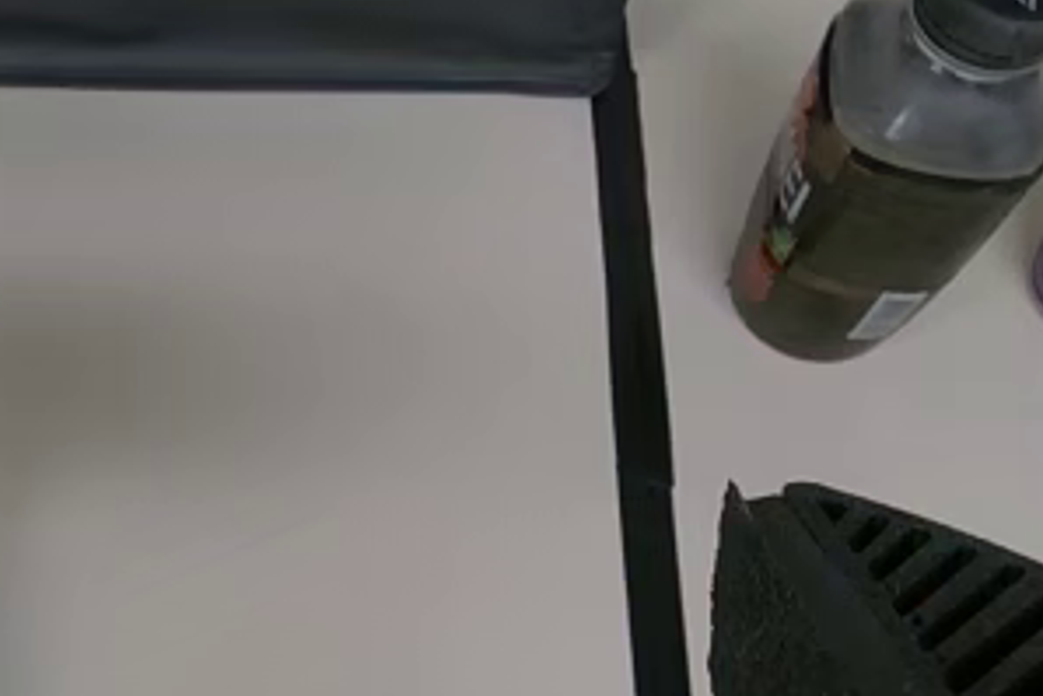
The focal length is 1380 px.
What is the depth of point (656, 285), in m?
0.506
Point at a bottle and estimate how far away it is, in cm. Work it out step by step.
Position in the image: (918, 134)
Endpoints: (804, 88), (1024, 187)
Apparent span = sqrt((1024 - 804)**2 + (187 - 88)**2) = 241 px
Real span ~ 6.8 cm
Depth = focal length * real span / apparent span = 1380 * 6.8 / 241 = 38.9 cm
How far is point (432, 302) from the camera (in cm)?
50.1
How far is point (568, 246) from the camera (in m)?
0.512
